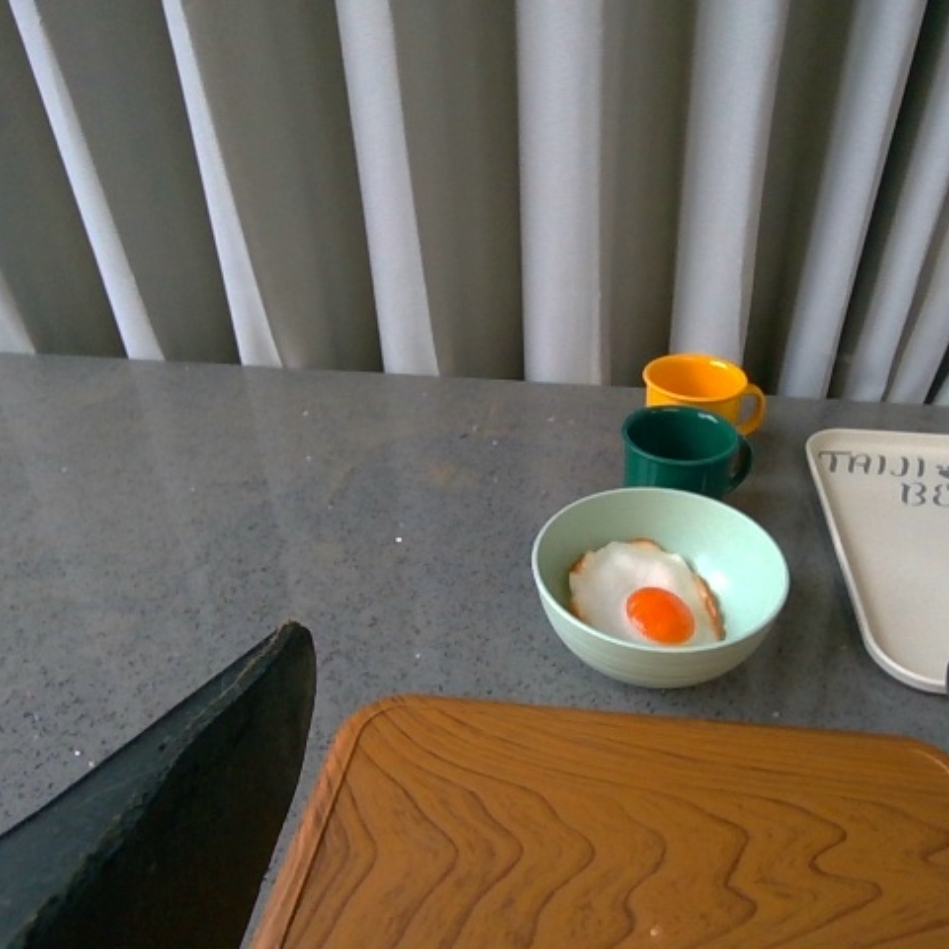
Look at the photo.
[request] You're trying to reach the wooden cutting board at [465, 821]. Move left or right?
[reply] Left
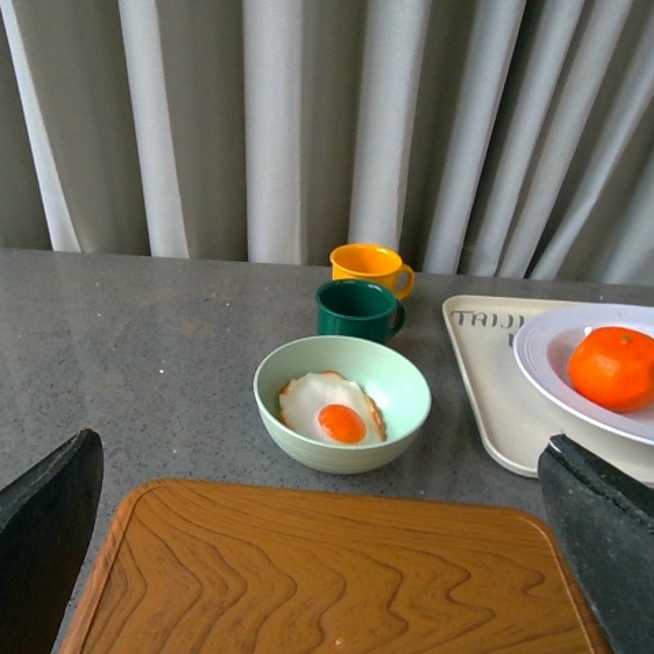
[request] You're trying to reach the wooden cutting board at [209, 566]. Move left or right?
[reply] Left
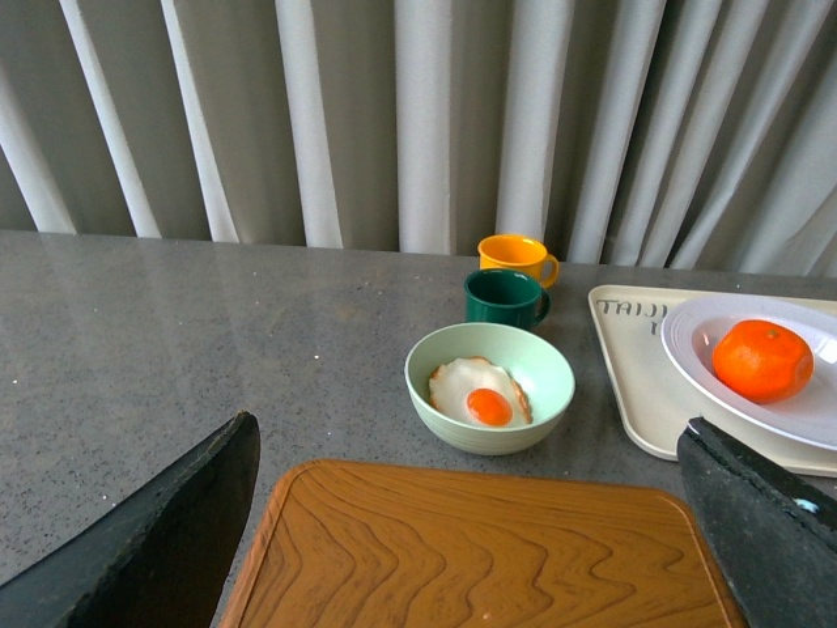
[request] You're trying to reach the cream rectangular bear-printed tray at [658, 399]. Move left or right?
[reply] Right
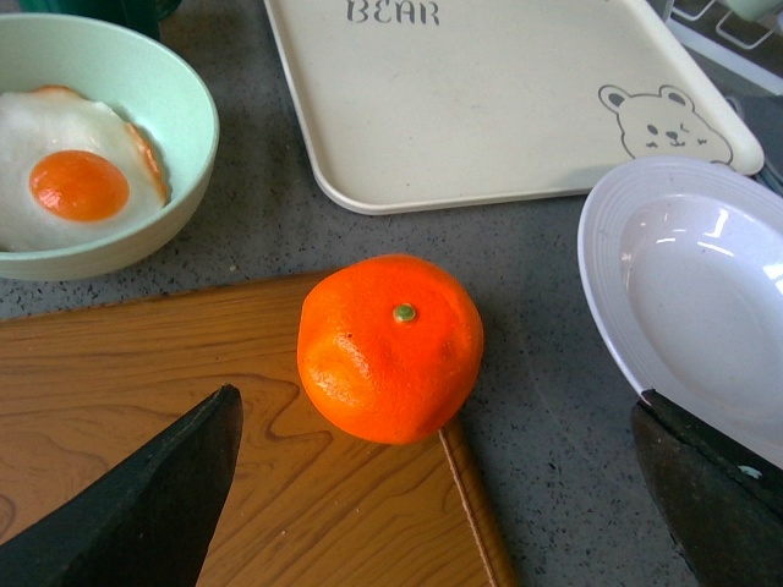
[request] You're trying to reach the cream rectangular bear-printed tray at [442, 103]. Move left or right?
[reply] Right
